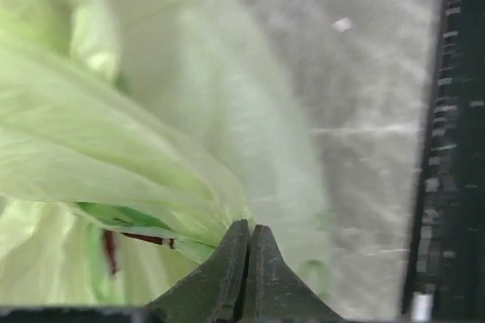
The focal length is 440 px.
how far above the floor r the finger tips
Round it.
I'd estimate 0.16 m.

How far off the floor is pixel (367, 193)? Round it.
Its height is 0.00 m.

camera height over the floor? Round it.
It's 0.31 m up.

